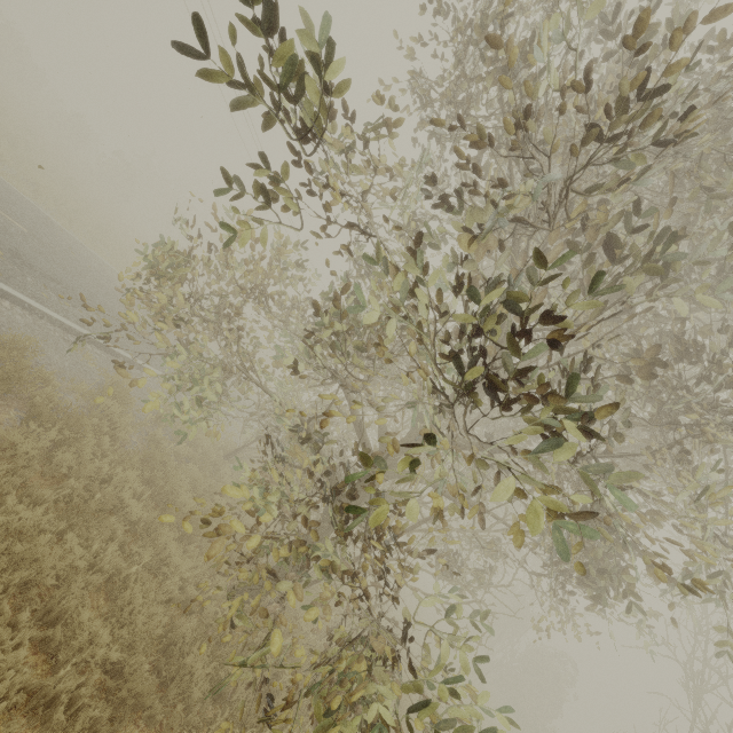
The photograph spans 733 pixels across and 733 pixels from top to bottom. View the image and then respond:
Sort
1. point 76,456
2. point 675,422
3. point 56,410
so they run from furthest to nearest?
1. point 56,410
2. point 76,456
3. point 675,422

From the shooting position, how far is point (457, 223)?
10.8 feet

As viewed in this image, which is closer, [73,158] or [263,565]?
[263,565]

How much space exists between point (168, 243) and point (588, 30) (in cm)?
758

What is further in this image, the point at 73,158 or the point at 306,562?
the point at 73,158

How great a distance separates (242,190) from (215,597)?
22.8 feet

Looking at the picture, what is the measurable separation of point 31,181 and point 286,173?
714 inches

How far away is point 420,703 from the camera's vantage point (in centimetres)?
248

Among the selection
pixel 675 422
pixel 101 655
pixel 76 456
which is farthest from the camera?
pixel 76 456

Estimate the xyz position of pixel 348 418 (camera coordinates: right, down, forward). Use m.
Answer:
(-0.12, 0.35, 2.46)

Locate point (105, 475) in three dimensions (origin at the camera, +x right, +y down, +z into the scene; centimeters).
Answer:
(-417, 175, 587)

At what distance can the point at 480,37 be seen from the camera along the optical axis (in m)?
3.86

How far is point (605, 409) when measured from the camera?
71.7 inches

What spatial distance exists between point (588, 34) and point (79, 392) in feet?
36.3

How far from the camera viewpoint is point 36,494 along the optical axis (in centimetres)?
483

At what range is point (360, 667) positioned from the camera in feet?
10.3

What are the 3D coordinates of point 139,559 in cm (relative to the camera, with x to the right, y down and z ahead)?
(-351, 298, 566)

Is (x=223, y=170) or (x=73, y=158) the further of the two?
(x=73, y=158)

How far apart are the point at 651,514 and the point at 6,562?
8.11m

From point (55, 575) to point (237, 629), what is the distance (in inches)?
96.3

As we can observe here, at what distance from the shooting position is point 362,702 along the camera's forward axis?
4.00 m

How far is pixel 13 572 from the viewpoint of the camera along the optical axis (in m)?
3.88
